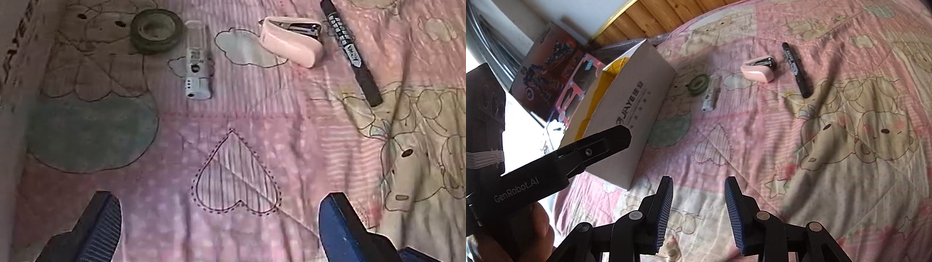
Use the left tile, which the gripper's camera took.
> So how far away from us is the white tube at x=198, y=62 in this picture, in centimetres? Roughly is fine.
32 centimetres.
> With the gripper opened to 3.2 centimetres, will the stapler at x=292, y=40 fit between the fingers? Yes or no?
No.
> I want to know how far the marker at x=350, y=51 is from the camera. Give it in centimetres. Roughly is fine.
35 centimetres.
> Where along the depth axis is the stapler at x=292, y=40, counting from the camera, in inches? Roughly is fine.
13 inches.
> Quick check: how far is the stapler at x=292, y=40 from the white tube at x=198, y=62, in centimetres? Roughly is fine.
9 centimetres.
